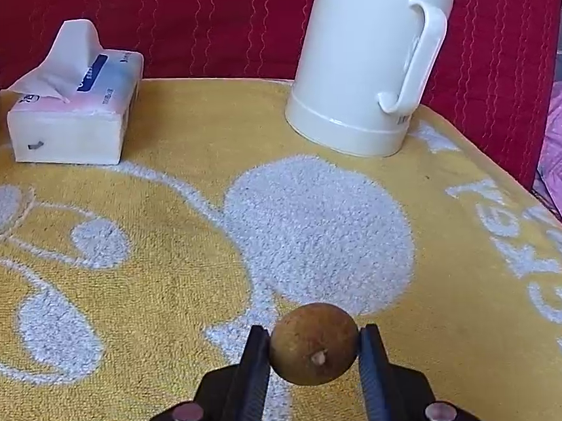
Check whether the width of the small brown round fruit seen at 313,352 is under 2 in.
yes

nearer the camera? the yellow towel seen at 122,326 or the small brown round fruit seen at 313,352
the small brown round fruit

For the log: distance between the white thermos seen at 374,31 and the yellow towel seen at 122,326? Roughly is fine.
roughly 28 cm

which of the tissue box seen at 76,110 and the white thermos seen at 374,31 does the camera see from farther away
the white thermos

